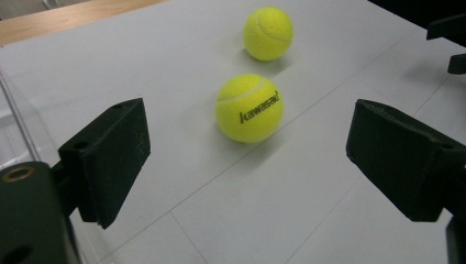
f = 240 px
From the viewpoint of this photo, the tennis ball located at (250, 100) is 8.1 inches away.
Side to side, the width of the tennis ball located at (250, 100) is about 2.4 inches.
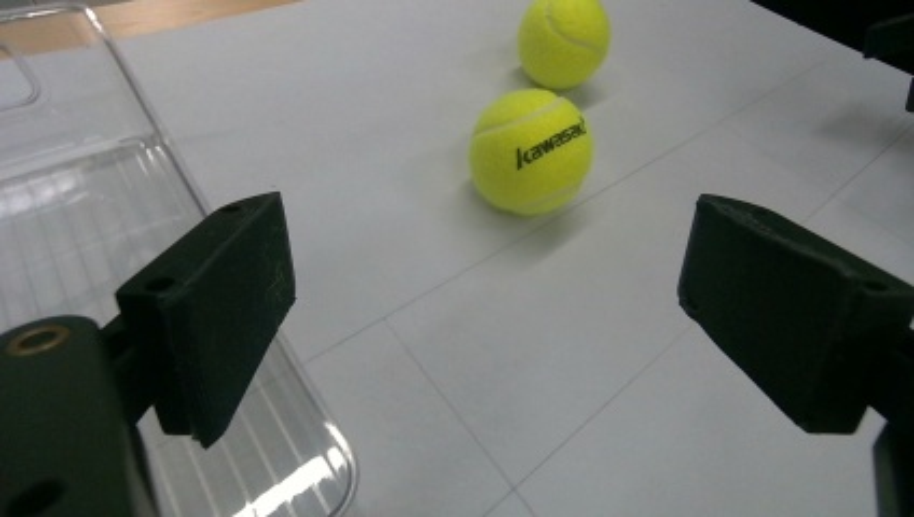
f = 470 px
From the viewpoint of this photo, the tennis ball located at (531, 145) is 8.8 inches away.
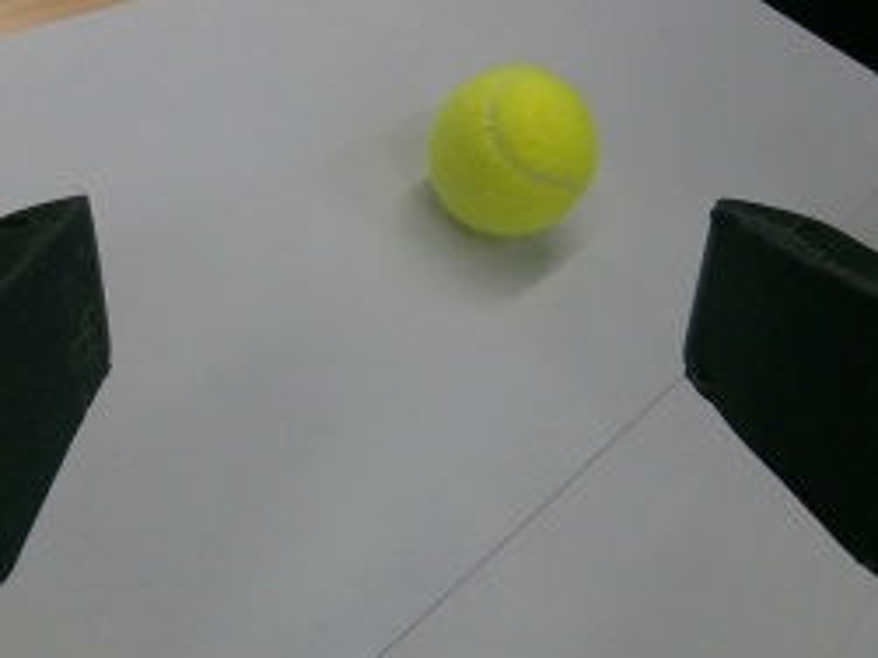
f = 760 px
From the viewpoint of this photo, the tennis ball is 10.9 inches away.
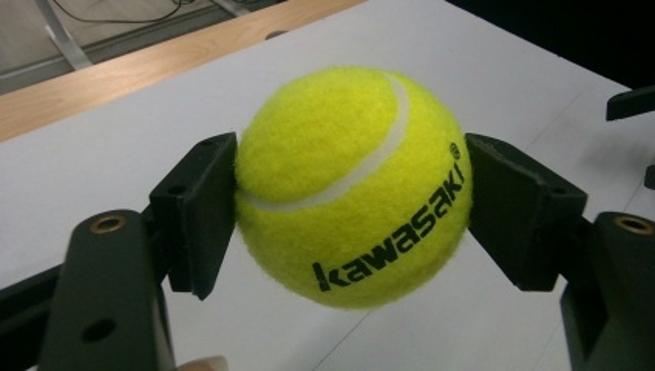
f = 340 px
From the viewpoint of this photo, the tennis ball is 3.2 inches away.
